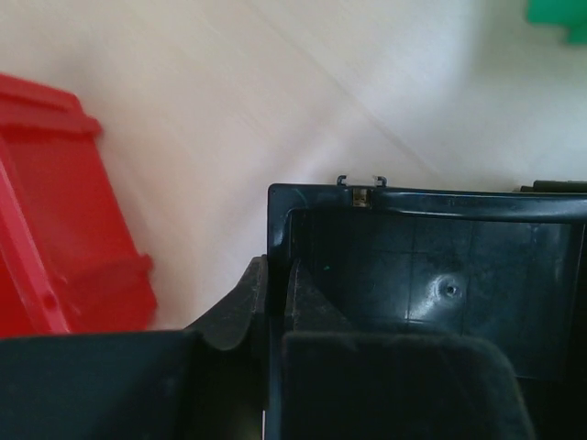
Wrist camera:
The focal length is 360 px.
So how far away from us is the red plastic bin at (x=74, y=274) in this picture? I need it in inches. 6.6 inches.
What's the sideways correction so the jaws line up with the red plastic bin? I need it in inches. Maybe 3.9 inches left.
